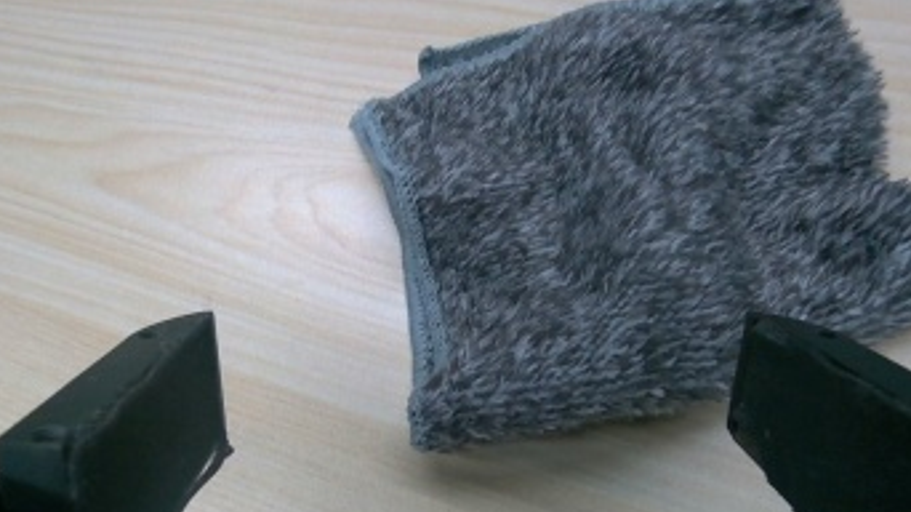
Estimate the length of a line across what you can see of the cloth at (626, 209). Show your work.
Real span ≈ 14.2 cm
Edges: (403, 265), (886, 144)
Span in pixels = √((886 − 403)² + (265 − 144)²) = 498 px
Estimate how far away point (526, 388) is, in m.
0.138
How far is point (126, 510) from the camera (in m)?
0.066
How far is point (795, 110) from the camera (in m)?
0.169
